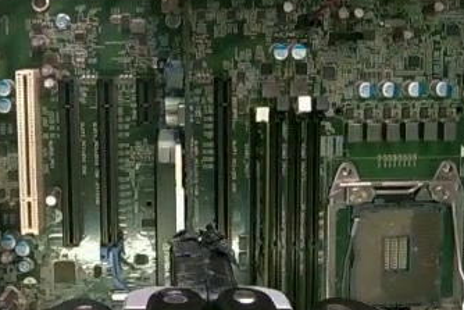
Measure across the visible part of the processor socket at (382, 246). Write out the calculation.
Real size ≈ 7.2 cm
Opposite edges: (329, 246), (463, 246)
Size in the image = 463 − 329 = 134 px
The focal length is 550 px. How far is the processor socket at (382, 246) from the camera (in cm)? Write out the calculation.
Distance = focal length × real size ÷ size in the image = 550 × 7.2 ÷ 134 = 29.6 cm
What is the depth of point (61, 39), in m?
0.29
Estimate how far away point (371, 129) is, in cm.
29.2
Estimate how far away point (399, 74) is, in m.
0.29
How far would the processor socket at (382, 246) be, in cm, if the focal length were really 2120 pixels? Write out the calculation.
Distance = focal length × real size ÷ size in the image = 2120 × 7.2 ÷ 134 = 113.9 cm
